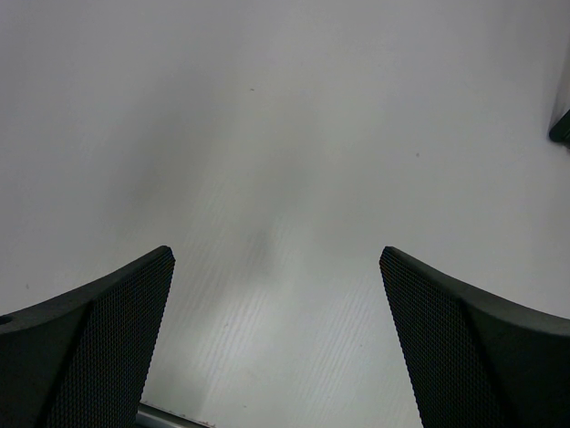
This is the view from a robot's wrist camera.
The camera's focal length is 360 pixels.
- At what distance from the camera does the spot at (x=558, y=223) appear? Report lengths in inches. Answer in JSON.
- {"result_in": 15.1}
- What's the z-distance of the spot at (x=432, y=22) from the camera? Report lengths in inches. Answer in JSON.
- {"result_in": 14.5}
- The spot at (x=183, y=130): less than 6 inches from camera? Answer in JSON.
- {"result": false}
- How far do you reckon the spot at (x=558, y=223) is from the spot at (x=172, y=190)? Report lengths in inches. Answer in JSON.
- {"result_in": 15.8}
